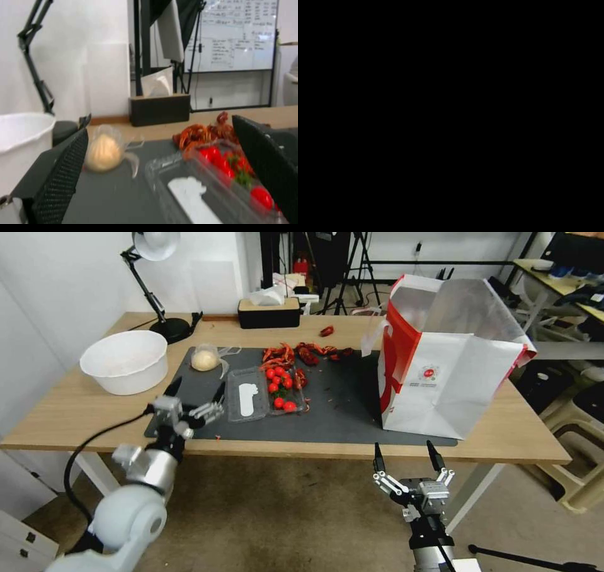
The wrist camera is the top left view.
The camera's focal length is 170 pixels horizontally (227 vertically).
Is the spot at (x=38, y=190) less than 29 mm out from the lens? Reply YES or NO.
NO.

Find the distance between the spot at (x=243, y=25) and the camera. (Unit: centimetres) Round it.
253

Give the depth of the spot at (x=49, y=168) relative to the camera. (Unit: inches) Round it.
3

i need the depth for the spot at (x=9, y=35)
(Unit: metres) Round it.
0.59

